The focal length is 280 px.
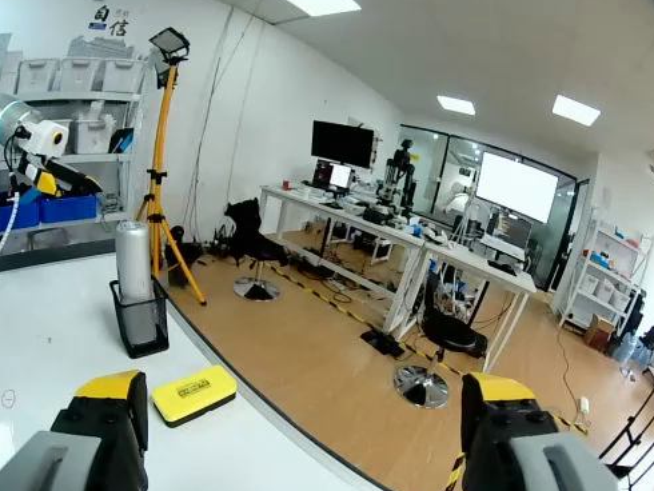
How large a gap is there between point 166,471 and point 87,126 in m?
1.87

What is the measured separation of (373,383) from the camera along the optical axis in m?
1.48

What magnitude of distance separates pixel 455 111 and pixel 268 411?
542.0 cm

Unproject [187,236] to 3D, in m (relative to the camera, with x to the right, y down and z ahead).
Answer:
(-1.393, -0.096, 2.579)

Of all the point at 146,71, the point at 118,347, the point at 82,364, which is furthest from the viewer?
the point at 146,71

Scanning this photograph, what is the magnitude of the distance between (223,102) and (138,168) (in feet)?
3.53

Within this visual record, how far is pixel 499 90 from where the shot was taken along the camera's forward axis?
2.77m

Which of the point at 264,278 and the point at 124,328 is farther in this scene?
the point at 264,278

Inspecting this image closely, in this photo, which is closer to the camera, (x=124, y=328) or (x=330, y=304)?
(x=124, y=328)

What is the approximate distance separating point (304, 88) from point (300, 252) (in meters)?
2.12

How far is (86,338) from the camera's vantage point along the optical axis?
1.012ft

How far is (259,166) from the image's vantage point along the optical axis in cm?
306.8

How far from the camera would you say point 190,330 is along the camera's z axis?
1.402 feet

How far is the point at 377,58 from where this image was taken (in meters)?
3.11

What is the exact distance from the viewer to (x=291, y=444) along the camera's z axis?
0.27m

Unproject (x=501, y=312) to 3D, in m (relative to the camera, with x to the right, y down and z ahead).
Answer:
(2.170, 0.800, 2.929)

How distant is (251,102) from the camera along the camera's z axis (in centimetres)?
267.2

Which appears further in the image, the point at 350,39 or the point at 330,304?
the point at 350,39

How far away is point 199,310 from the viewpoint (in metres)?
1.78

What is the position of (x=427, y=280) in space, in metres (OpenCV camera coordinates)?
(0.508, 0.173, 1.344)

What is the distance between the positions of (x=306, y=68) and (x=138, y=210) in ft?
8.65

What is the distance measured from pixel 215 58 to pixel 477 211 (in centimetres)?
307.8

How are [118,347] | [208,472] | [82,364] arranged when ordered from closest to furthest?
[208,472] < [82,364] < [118,347]
